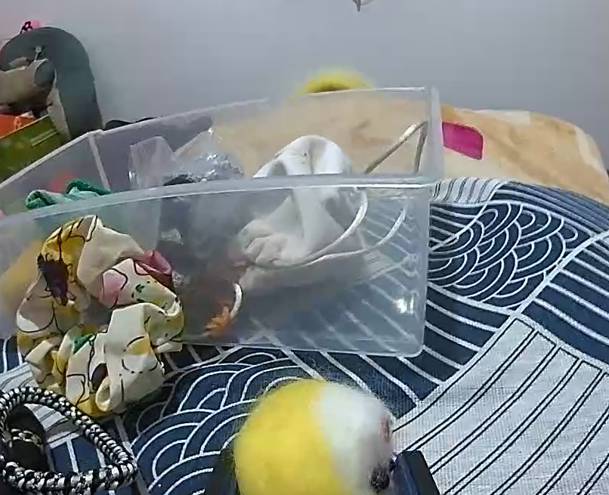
The picture puts the surface at (534, 75) at a depth of 1.30 m.
The surface at (534, 75) lies at a distance from the surface at (137, 38) of about 1.35 m.
The distance from the camera to the surface at (137, 38) exceeds that to the surface at (516, 17) by 0.30 m.
The range from the camera to the surface at (537, 103) is 1.35 m.
From where the picture was taken, the surface at (317, 32) is about 1.41 m away.
From where the picture was taken, the surface at (75, 17) is about 1.51 m away.
